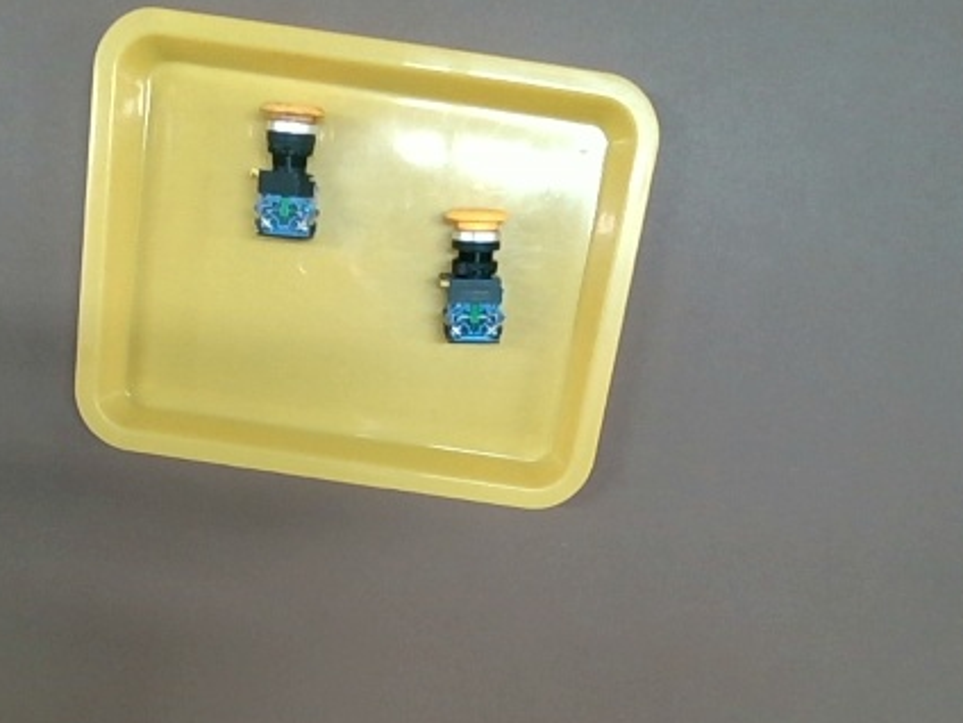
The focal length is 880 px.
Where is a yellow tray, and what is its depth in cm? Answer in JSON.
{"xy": [239, 348], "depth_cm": 57.4}
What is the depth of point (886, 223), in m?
0.538
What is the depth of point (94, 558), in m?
0.612
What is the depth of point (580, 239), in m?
0.549
